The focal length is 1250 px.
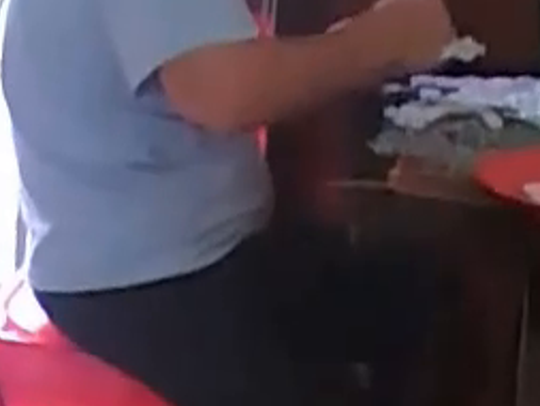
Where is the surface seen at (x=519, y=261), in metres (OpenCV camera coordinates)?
(0.222, 0.053, 1.153)

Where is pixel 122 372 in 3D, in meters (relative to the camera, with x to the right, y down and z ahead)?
(-0.160, 0.186, 1.360)

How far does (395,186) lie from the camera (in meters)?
1.112

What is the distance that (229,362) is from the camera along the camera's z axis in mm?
1371

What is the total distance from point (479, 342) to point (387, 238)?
0.184m

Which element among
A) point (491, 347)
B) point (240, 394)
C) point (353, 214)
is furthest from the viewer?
point (240, 394)

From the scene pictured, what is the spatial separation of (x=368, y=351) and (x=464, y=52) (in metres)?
0.459

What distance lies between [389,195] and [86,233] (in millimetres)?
335

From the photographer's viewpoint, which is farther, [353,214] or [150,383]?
[150,383]

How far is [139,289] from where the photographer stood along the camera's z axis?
51.02 inches

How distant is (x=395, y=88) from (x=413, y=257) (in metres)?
0.341

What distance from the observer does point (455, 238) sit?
3.764 ft

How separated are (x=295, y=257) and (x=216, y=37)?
0.746ft

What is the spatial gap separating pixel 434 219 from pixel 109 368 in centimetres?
43.5

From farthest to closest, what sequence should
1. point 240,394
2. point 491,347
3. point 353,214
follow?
1. point 240,394
2. point 491,347
3. point 353,214

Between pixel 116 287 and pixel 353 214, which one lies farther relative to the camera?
pixel 116 287

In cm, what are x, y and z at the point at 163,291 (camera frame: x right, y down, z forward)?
(-11.0, 9.2, 129.2)

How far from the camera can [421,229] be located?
1.149m

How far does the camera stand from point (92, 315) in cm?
132.6

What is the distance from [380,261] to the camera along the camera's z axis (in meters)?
1.213

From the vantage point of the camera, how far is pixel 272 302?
1.302 m

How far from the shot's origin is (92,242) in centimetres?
127.4

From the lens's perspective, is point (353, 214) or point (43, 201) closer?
point (353, 214)
